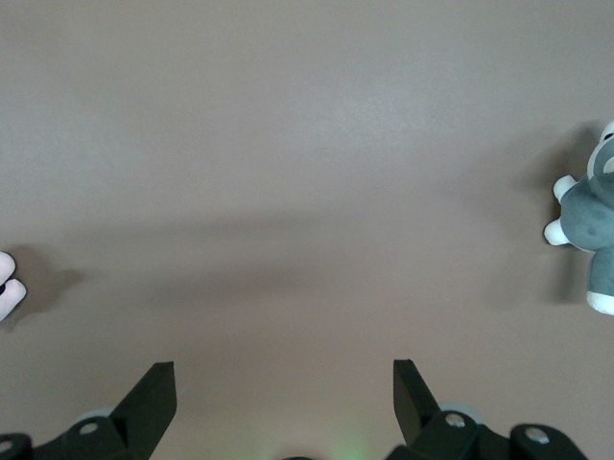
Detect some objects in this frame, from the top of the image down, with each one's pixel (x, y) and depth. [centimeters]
- gray plush toy: [585, 221]; 52.0 cm
- white plush toy: [12, 291]; 61.8 cm

